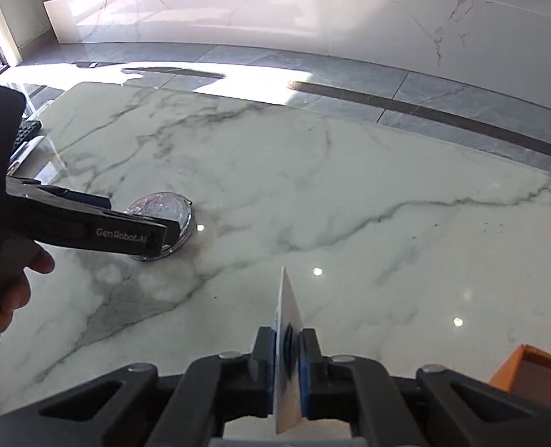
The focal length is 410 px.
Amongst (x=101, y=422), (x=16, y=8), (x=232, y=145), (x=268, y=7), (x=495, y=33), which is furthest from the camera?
(x=16, y=8)

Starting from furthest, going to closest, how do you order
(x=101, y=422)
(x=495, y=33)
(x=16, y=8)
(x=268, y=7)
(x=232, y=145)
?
1. (x=16, y=8)
2. (x=268, y=7)
3. (x=495, y=33)
4. (x=232, y=145)
5. (x=101, y=422)

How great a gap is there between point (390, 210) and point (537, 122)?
981mm

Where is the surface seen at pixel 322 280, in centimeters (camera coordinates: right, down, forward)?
(3.5, 4.2, 30.5)

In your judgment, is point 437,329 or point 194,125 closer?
point 437,329

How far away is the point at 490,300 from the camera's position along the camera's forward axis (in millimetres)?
268

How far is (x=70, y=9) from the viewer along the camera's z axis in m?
1.809

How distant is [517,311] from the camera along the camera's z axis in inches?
10.13

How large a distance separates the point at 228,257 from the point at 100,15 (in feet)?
6.418

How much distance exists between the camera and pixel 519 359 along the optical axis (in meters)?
0.127

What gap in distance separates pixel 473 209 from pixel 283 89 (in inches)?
40.83

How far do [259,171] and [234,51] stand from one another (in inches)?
50.02

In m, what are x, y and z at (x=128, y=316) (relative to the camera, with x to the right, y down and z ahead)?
(-0.117, 0.073, 0.310)

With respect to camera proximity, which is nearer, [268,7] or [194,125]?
[194,125]

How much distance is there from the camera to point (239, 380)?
0.297 ft

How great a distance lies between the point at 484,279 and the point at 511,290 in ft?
0.077

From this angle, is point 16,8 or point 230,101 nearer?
point 230,101

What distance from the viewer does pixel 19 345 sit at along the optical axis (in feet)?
1.001

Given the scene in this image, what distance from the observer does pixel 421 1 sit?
1.052 meters

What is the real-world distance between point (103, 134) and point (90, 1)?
67.32 inches

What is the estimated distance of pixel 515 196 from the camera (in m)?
0.328

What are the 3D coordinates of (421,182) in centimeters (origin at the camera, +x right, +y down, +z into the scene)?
(13.0, -3.7, 35.6)

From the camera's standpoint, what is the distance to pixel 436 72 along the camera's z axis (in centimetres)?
119.3
